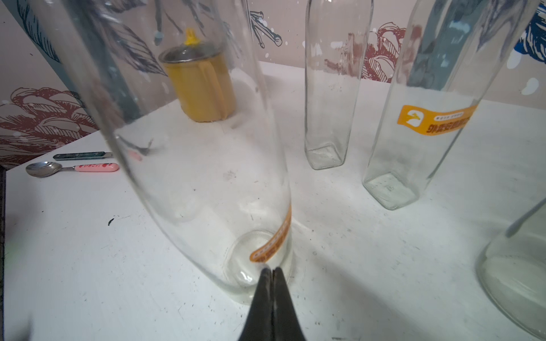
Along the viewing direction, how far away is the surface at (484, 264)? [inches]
Somewhere near 7 inches.
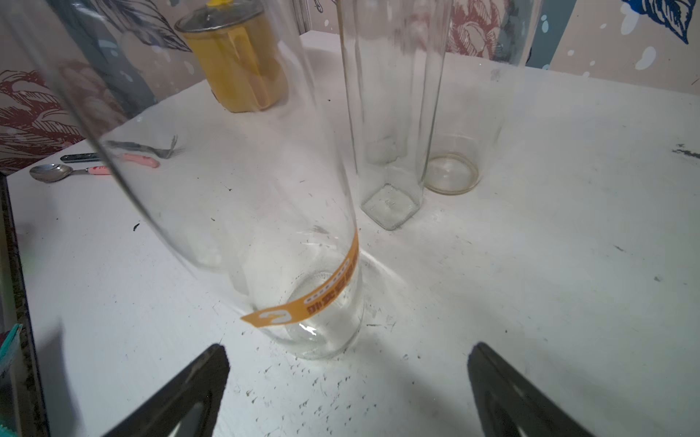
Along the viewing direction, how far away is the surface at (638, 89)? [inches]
Somewhere near 14 inches.
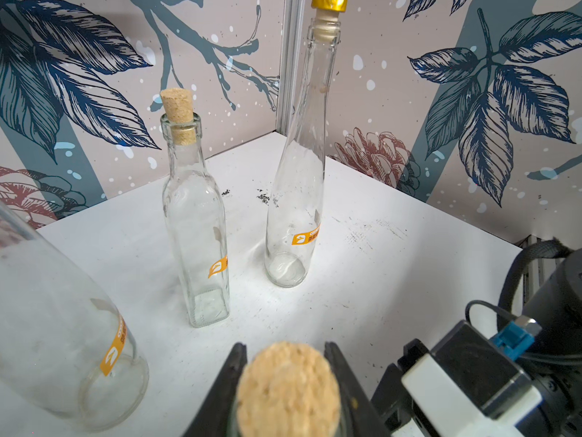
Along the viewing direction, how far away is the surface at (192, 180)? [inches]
Somewhere near 8 inches.
